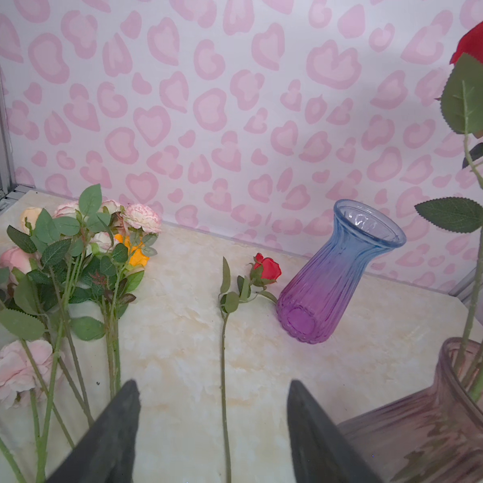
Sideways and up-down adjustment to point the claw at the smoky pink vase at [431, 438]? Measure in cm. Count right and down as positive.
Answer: [+18.7, +15.1]
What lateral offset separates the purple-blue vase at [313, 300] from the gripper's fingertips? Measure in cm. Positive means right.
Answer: +16.7
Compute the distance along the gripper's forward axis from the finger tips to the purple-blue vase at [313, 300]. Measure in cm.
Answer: 27.8
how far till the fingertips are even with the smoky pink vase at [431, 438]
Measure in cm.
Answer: 6.9
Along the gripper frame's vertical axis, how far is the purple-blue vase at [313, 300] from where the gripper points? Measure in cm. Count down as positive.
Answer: +18.2
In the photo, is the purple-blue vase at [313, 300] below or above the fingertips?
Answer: above
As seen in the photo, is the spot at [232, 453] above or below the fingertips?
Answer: below
